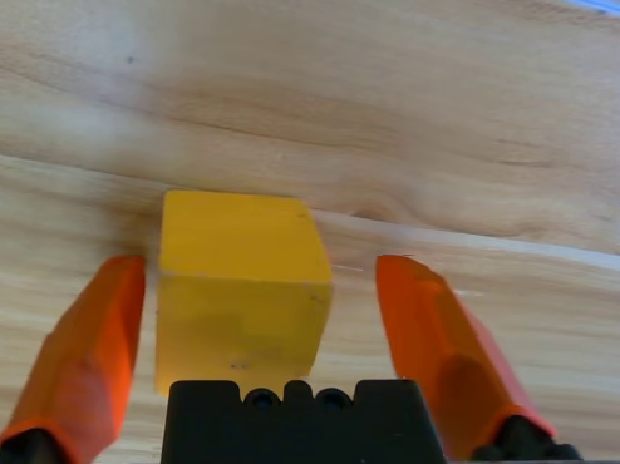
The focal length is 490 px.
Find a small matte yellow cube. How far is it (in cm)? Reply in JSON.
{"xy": [244, 263], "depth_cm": 11.0}
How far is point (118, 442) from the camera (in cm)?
19.4
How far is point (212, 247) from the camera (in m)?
0.114
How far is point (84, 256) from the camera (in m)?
0.142
